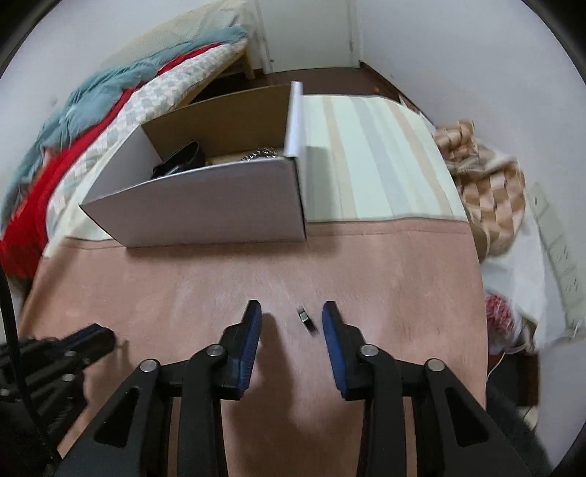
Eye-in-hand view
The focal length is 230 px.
From where the picture was taken, the box near (205, 205) is about 12.7 centimeters away.
In camera coordinates, the striped cream cloth near (377, 157) has a depth of 19.2 centimeters.
From where the picture was taken, the pink blanket near (366, 275) is about 13.9 centimeters away.
From the camera's viewpoint, the closer of the point at (288, 385) and the point at (131, 125) is the point at (288, 385).
Of the point at (189, 265) and the point at (271, 430), the camera is farther from the point at (189, 265).
The depth of the point at (440, 279) is 12.9 centimeters.
As the crow flies, the point at (131, 125) to the box near (205, 205) is 54.4 centimeters.
Relative to the camera, the point at (324, 62) sits at a depth of 161.4 centimeters.
